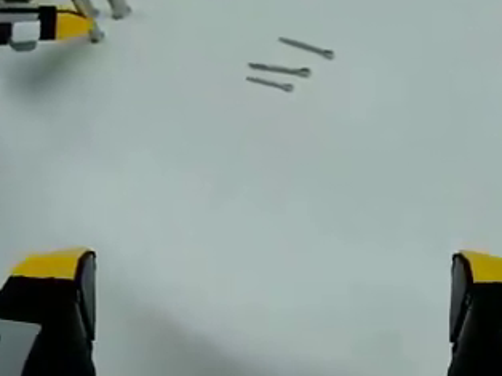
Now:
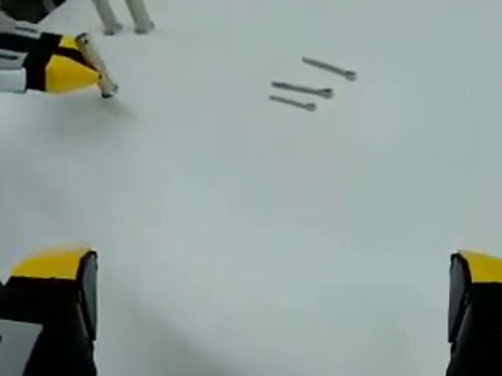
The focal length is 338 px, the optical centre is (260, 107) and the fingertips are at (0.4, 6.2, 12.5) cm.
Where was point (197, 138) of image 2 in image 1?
[176, 122]
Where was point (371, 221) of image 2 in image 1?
[354, 206]
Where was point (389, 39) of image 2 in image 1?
[367, 18]
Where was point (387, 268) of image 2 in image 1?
[374, 257]
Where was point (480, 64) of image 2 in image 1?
[461, 44]
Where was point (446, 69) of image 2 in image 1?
[427, 49]
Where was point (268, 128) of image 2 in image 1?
[248, 111]
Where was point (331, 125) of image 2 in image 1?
[310, 107]
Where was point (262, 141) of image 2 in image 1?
[241, 124]
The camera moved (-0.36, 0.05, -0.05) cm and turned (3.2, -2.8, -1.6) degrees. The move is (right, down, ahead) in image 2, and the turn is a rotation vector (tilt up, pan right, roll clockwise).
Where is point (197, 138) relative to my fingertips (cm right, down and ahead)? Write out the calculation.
In image 1: (176, 122)
Lens distortion: small
Corrected for the turn = (176, 122) rotated by (-3.2, 2.8, 1.6) degrees = (192, 139)
Shift in x = 192 - 197 = -5 px, too small to triangulate
Depth by eye: about 26.1 cm
Right of the camera = (x - centre x) * depth / focal length = (197 - 260) * 26.1 / 338 = -4.9 cm
Down from the camera = (y - centre y) * depth / focal length = (138 - 107) * 26.1 / 338 = 2.4 cm
From the fingertips = (right, down, depth) - fingertips = (-4.9, 2.4, 26.1) - (0.4, 6.2, 12.5) = (-5.3, -3.8, 13.6) cm
Would closing now pinch that exact spot? no
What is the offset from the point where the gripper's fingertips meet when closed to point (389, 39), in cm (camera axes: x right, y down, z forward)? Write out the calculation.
In image 1: (367, 18)
Lens distortion: small
Corrected for the turn = (367, 18) rotated by (-3.2, 2.8, 1.6) degrees = (386, 40)
Shift in x = 386 - 389 = -3 px, too small to triangulate
Depth by eye: about 30.7 cm
Right of the camera: about 12.5 cm
Down from the camera: about -6.7 cm
From the fingertips = (right, down, depth) - fingertips = (12.5, -6.7, 30.7) - (0.4, 6.2, 12.5) = (12.1, -12.9, 18.2) cm
Would closing now pinch that exact spot? no
